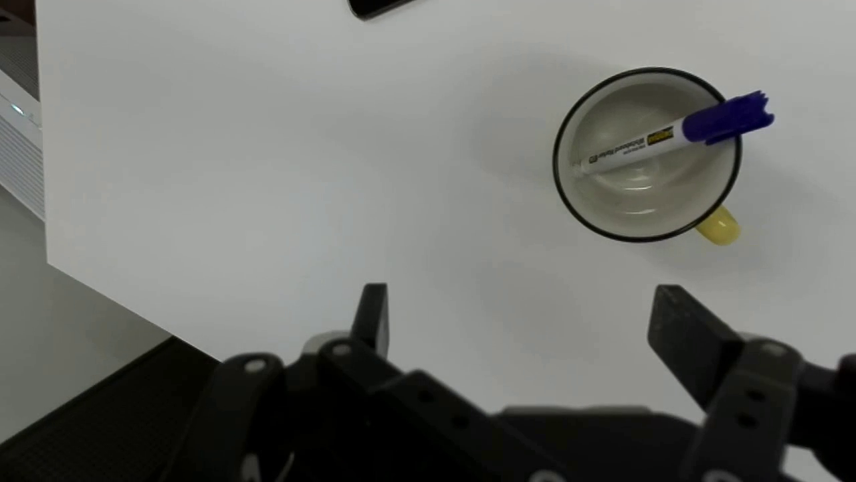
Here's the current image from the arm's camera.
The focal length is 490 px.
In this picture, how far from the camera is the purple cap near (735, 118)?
9.3 inches.
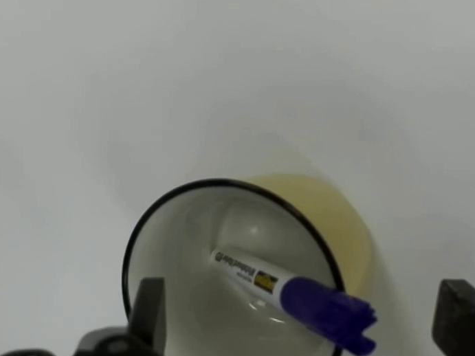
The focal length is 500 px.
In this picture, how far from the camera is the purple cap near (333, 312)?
6.4 inches.
